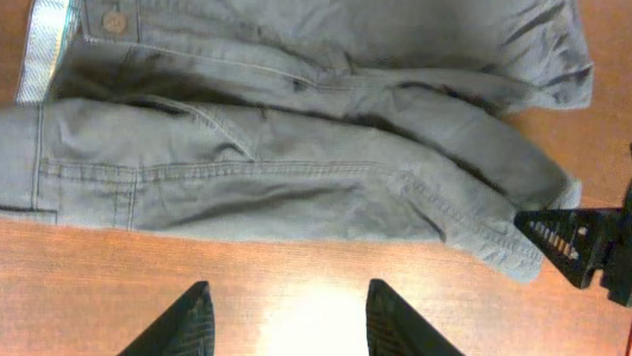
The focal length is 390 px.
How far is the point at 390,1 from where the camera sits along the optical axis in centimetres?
35.1

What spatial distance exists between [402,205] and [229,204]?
16.5 cm

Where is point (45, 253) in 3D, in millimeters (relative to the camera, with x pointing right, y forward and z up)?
(-194, 266, -54)

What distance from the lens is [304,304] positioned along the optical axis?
1.169 feet

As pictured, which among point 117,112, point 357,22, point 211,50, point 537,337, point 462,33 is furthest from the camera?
point 537,337

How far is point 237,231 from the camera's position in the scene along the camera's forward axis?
0.304m

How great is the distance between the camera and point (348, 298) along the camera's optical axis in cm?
37.5

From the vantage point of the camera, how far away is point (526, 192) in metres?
0.376

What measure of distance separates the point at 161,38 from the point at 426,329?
26.9cm

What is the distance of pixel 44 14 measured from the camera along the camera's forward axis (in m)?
0.248

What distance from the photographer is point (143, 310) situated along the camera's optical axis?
29.8 centimetres

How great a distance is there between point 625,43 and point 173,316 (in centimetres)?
63.0

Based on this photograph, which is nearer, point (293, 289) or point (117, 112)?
point (117, 112)

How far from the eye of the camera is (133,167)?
0.849 feet

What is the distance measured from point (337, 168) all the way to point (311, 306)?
13.1 centimetres

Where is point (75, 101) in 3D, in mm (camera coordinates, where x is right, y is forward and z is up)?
(-157, 241, 50)

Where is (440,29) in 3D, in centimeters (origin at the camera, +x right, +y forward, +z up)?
(12.1, 37.7, 14.5)

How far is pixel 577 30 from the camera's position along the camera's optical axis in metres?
0.444

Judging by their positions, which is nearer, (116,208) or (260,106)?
(116,208)

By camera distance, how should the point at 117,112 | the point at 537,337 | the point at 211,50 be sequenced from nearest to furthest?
the point at 117,112
the point at 211,50
the point at 537,337

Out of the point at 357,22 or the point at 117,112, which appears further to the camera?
the point at 357,22

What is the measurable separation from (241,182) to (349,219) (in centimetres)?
10.5

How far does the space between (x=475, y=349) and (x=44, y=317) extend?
1.405 feet
